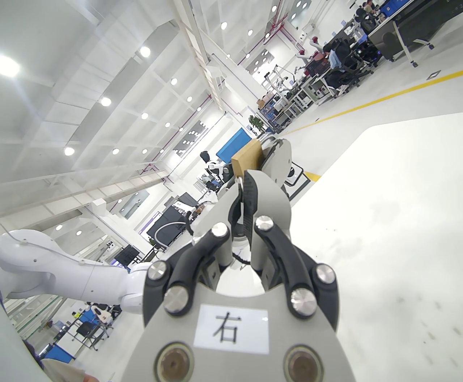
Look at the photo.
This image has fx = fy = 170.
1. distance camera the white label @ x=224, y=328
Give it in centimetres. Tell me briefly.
The camera sees the white label @ x=224, y=328 at a depth of 5.0 cm.
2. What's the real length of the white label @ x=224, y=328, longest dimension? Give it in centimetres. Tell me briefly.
Judging from the image, the white label @ x=224, y=328 is about 2.2 cm long.
